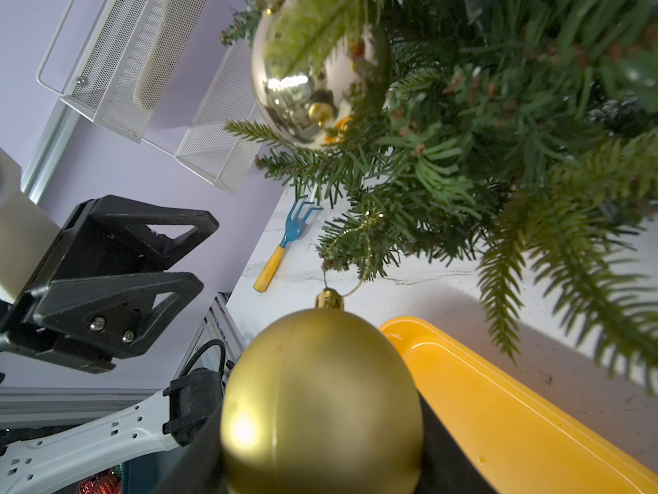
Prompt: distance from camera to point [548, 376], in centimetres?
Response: 25.8 centimetres.

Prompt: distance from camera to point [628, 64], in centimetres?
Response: 7.6 centimetres.

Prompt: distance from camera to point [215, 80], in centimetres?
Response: 51.6 centimetres.

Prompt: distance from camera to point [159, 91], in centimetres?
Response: 39.1 centimetres.

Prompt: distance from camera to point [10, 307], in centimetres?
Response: 15.1 centimetres.

